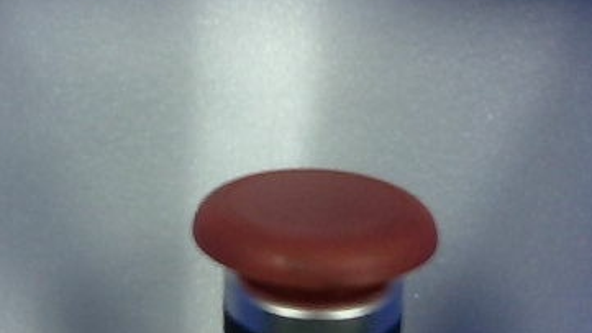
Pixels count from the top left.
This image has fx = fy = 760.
Input: The red-capped button: how wide? Answer in a sentence.
Output: Measured across, the red-capped button comes to 4.2 centimetres.
Input: From this vantage point, how far off is the red-capped button? Answer in a sentence.
Output: In camera coordinates, the red-capped button has a depth of 12.9 centimetres.
